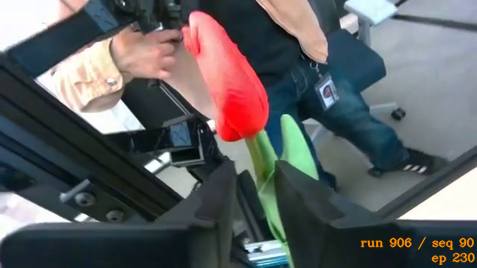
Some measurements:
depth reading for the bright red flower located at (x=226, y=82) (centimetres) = 9.2
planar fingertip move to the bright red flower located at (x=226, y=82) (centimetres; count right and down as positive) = [-1.4, -4.1]
